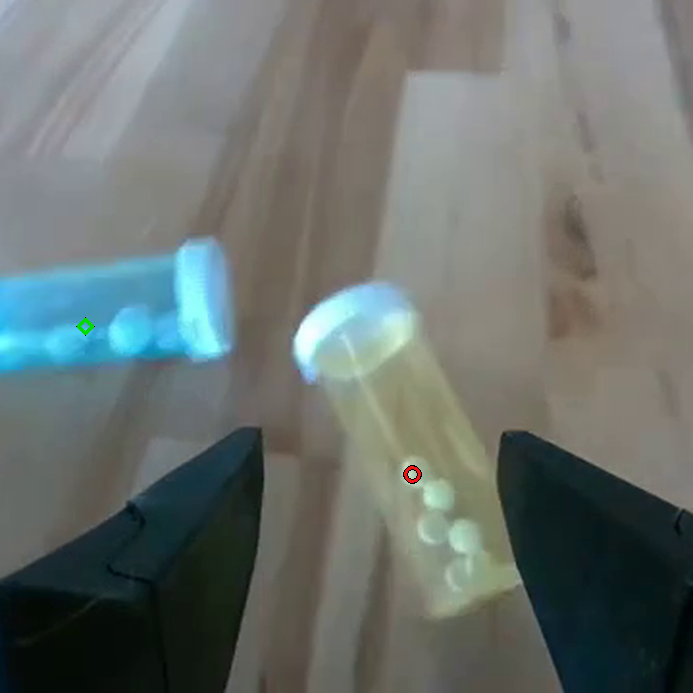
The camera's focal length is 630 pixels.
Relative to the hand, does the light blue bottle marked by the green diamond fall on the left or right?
left
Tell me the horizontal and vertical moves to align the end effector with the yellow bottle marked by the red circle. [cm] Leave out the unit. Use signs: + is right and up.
(+0.6, -1.4)
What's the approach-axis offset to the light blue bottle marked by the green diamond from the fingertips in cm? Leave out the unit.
4.4
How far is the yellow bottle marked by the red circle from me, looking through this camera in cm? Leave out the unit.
13.2
